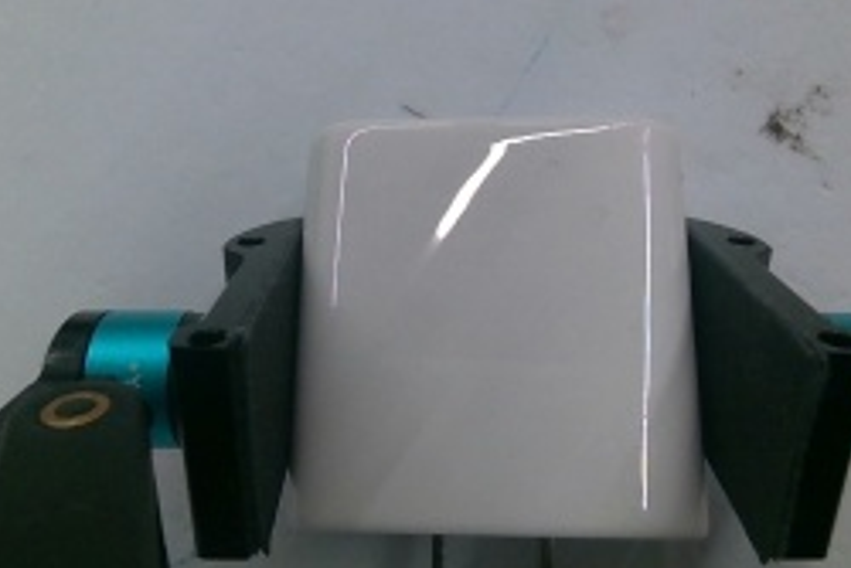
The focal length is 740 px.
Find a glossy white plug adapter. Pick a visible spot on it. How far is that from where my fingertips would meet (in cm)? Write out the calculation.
Where the fingertips would meet: pixel (485, 317), depth ≈ 11.4 cm
Glossy white plug adapter: pixel (498, 386), depth ≈ 7.6 cm
Forward = object depth - fingertip depth = 7.6 - 11.4 = -3.8 cm
Right of the fingertips ≈ -0.2 cm
Down from the fingertips ≈ 0.5 cm
Total distance = sqrt(forward^2 + right^2 + down^2) = sqrt((-3.8)^2 + (-0.2)^2 + 0.5^2) = 3.8 cm
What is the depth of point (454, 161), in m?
0.084
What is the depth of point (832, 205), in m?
0.114
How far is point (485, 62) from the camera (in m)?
0.124
